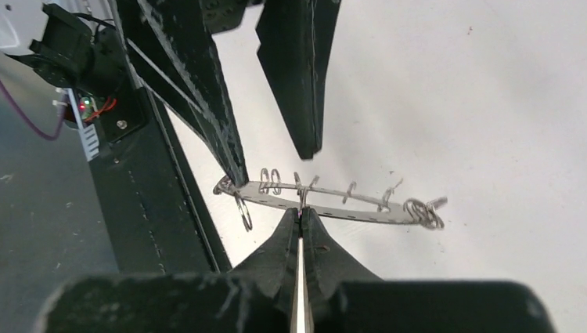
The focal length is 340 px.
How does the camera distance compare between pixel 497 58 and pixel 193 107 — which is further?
pixel 497 58

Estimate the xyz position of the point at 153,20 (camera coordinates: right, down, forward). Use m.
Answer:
(-0.045, -0.047, 0.110)

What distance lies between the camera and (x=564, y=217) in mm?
347

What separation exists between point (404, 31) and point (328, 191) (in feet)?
0.76

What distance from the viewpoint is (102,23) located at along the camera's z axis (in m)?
0.53

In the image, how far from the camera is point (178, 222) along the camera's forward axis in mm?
467

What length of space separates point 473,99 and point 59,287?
62.2cm

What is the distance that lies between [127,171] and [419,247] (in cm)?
41.7

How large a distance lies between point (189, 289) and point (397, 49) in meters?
0.46

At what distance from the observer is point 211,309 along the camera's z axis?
0.03 m

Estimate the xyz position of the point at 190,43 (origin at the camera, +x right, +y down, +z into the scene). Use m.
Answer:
(-0.035, -0.042, 0.118)

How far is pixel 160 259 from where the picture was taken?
18.14 inches

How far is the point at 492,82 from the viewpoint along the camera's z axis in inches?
15.62

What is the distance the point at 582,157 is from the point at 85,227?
64.9cm

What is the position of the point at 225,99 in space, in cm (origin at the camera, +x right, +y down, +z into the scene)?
(-2.7, -2.7, 13.6)

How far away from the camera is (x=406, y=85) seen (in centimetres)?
42.4

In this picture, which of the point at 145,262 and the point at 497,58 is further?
the point at 145,262

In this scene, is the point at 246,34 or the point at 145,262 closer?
the point at 145,262

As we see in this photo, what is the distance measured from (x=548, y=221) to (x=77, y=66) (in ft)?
1.98

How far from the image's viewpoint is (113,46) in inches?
22.01

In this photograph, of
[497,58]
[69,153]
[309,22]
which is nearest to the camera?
[309,22]

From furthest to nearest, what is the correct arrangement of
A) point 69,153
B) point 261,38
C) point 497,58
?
point 69,153 > point 497,58 > point 261,38

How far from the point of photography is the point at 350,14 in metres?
0.47
